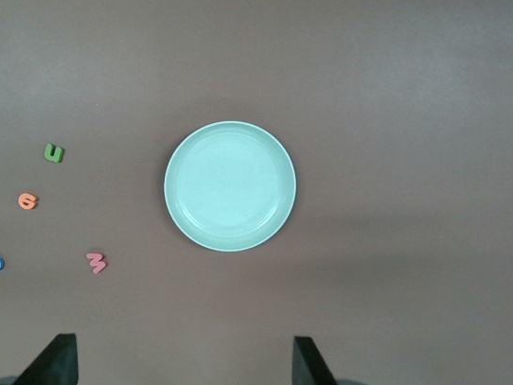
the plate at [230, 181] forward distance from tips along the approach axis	41.5 cm.
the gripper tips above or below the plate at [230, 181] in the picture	Below.
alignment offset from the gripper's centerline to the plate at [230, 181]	Right 4.3 cm and up 5.9 cm.
